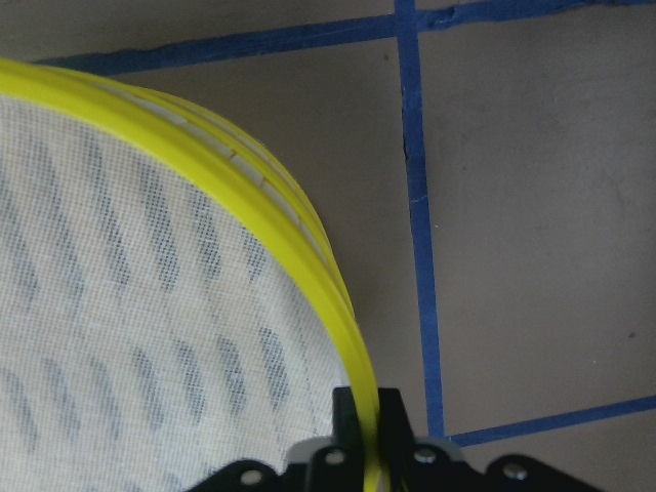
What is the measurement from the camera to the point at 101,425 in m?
0.177

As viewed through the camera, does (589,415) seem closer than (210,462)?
No

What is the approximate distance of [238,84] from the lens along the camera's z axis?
0.222m

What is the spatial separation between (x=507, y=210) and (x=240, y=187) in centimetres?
18.5

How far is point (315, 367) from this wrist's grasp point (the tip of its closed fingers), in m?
0.024

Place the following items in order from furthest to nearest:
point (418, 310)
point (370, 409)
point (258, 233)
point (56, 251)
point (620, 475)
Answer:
point (620, 475) > point (418, 310) > point (56, 251) > point (370, 409) > point (258, 233)

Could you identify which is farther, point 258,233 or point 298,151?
point 298,151

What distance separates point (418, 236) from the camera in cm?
25.3

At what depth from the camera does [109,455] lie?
0.588 ft

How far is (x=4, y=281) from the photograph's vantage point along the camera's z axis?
15.7 cm

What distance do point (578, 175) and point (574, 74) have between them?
0.052 m

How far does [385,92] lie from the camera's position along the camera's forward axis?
23.0 cm

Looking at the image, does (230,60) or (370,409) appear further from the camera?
(230,60)

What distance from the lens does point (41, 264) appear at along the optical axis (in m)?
0.157

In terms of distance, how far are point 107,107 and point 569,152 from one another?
227mm

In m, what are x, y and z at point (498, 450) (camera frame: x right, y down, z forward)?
(0.106, 0.129, 0.300)

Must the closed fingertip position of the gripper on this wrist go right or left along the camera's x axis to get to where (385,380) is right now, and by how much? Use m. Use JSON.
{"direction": "right", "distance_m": 0.021}

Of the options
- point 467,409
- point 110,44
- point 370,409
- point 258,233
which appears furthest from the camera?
point 467,409

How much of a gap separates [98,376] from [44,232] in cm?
5.5

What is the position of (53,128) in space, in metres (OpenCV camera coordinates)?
(-0.082, -0.035, 0.141)

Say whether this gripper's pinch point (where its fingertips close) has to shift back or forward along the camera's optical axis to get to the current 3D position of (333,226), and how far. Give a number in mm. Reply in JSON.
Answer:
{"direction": "forward", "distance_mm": 86}

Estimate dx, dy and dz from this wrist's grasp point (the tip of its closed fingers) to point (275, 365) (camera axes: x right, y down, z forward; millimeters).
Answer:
(-31, -15, 10)

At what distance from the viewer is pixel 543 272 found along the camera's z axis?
268 millimetres

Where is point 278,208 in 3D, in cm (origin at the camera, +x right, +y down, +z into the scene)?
(-1.3, -0.9, 11.5)

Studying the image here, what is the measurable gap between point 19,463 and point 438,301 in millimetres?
204

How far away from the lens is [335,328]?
12.3 cm

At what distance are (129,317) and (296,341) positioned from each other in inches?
2.30
